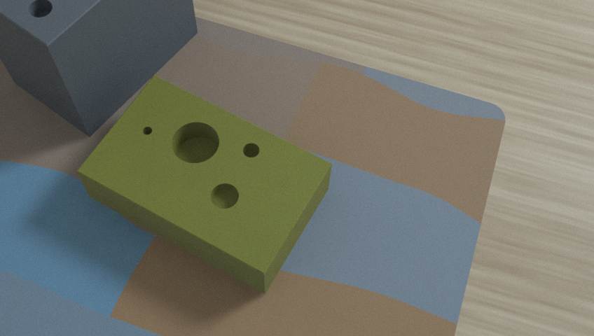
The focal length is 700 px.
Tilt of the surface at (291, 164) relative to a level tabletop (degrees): 0
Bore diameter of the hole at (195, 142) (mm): 20
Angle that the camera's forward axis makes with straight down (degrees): 28
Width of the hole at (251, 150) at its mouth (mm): 7
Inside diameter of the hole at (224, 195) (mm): 12
